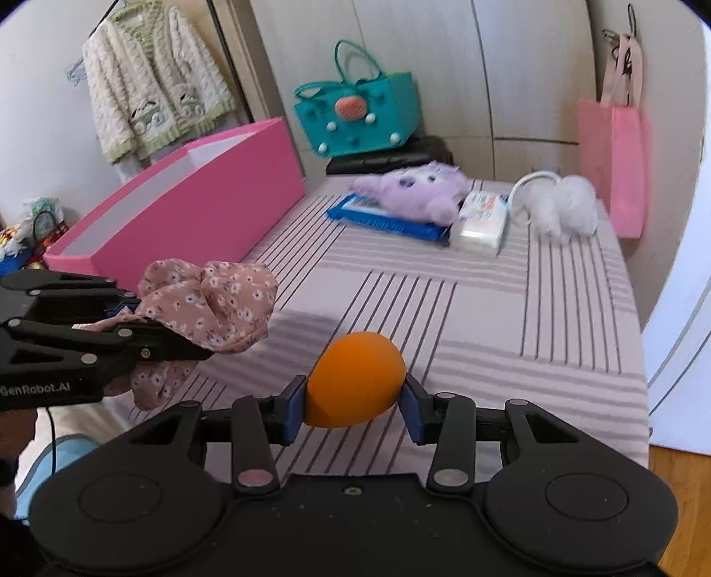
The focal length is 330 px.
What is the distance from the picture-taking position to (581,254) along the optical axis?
23.6 centimetres

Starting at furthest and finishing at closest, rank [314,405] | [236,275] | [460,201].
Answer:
[460,201]
[236,275]
[314,405]

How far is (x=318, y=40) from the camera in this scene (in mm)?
802

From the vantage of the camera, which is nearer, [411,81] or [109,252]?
[109,252]

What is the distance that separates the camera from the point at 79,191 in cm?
115.5

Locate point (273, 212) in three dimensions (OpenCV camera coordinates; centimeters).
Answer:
(-9.1, -11.2, 37.0)

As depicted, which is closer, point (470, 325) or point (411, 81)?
point (470, 325)

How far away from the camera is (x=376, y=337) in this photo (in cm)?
13.9

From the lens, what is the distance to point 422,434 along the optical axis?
0.330 feet

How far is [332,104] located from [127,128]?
2.376 ft

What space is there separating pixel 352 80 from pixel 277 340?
99.3 centimetres

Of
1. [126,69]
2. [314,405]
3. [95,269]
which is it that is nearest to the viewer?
[314,405]

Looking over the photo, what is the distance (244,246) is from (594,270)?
0.34 m

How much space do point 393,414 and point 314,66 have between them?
1119mm

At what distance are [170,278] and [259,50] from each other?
4.449 feet

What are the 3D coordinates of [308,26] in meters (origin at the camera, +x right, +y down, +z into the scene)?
(-0.138, -0.909, 0.770)

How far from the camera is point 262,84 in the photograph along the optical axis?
107.7cm

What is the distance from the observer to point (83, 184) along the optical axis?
1161mm

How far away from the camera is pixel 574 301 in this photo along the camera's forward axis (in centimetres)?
20.1

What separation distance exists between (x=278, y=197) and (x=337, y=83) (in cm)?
52.7

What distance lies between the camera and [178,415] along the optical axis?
8.2 centimetres

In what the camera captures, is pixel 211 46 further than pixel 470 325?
Yes

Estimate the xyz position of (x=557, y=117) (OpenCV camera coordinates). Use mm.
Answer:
(617, -574, 731)
